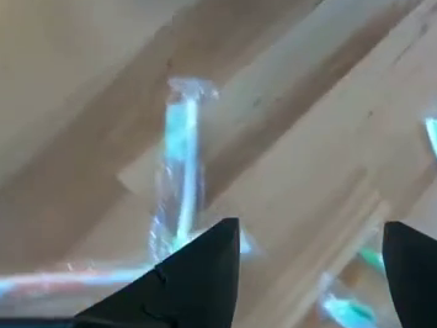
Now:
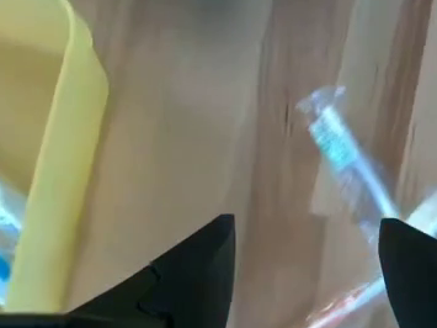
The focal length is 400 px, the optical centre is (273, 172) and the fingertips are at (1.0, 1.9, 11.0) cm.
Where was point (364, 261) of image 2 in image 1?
[133, 249]
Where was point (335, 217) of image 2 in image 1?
[136, 196]
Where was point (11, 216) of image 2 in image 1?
out of view
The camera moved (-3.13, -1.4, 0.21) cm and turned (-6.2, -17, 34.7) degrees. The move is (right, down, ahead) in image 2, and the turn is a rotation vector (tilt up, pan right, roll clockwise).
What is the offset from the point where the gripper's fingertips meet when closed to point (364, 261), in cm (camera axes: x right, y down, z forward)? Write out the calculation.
Match in image 1: (133, 249)
Lens distortion: small
With the camera's turn undone = (133, 249) rotated by (6.2, 17, -34.7) degrees = (303, 233)
Parallax in x = 303 − 364 = -61 px
Pixels from centre = 303 − 273 = 30 px
Depth = (focal length × move right − pixels from centre × move ahead) / parallax = (400 × (-3.13) − 30 × 0.21) / (-61) = (-1252 − 6.3) / (-61) = -1258.3 / (-61) = 20.6 cm
Right of the camera = (x − centre x) × depth / focal length = (364 − 273) × 20.6 / 400 = 4.7 cm
Down from the camera = (y − centre y) × depth / focal length = (261 − 172) × 20.6 / 400 = 4.6 cm
Offset = (right, down, depth) − fingertips = (4.7, 4.6, 20.6) − (1.0, 1.9, 11.0) = (3.7, 2.7, 9.6) cm
Between the fingers? no
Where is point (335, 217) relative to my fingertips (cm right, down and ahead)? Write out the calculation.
Match in image 1: (136, 196)
Lens distortion: small
With the camera's turn undone = (136, 196) rotated by (6.2, 17, -34.7) degrees = (277, 191)
Parallax in x = 277 − 335 = -58 px
Pixels from centre = 277 − 273 = 4 px
Depth = (focal length × move right − pixels from centre × move ahead) / parallax = (400 × (-3.13) − 4 × 0.21) / (-58) = (-1252 − 0.84) / (-58) = -1252.84 / (-58) = 21.6 cm
Right of the camera = (x − centre x) × depth / focal length = (335 − 273) × 21.6 / 400 = 3.3 cm
Down from the camera = (y − centre y) × depth / focal length = (217 − 172) × 21.6 / 400 = 2.4 cm
Offset = (right, down, depth) − fingertips = (3.3, 2.4, 21.6) − (1.0, 1.9, 11.0) = (2.3, 0.5, 10.6) cm
Between the fingers? no
